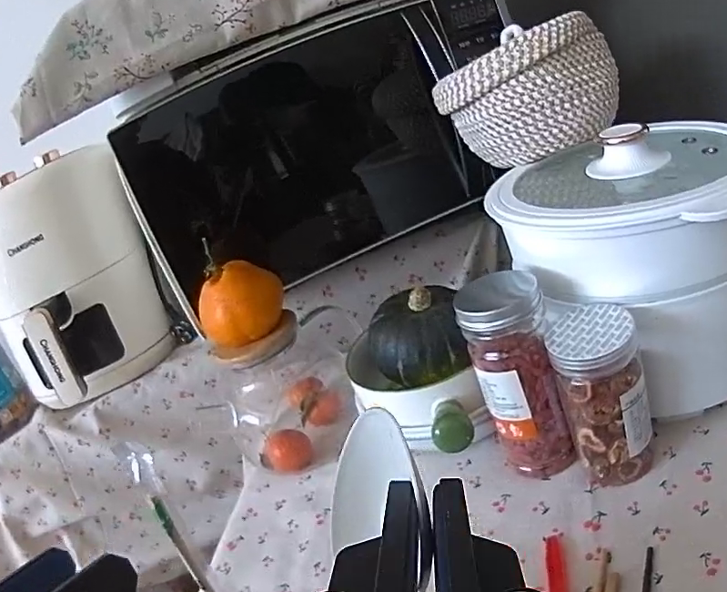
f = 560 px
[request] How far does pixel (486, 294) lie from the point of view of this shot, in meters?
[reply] I'd say 0.359m.
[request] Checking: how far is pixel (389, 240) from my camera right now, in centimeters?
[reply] Maybe 63.1cm.
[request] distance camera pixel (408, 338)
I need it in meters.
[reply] Roughly 0.456m.
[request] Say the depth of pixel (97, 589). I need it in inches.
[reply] The depth is 6.1in.
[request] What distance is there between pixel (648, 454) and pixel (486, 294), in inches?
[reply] I'd say 6.5in.
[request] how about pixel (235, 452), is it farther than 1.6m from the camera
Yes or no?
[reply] No
